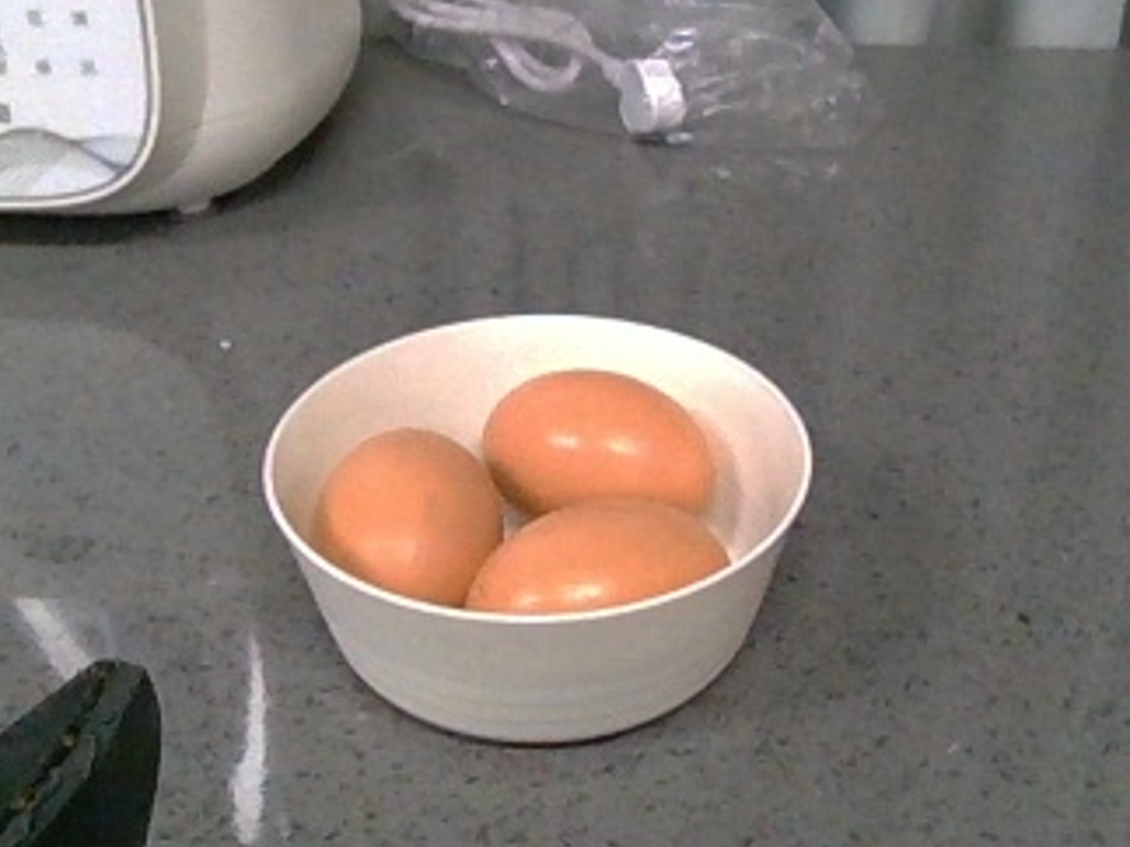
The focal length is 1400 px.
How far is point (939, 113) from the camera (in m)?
0.630
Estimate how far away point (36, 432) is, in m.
0.399
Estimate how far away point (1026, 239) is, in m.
0.508
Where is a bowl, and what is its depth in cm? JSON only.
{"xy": [467, 670], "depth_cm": 26.9}
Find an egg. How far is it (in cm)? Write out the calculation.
Location: (599, 554)
Edge pixels: (479, 571), (715, 538)
Apparent size = sqrt((715 - 479)^2 + (571 - 538)^2) = 238 px
Real size ≈ 4.9 cm
Distance = focal length * real size / apparent size = 1400 * 4.9 / 238 = 28.8 cm
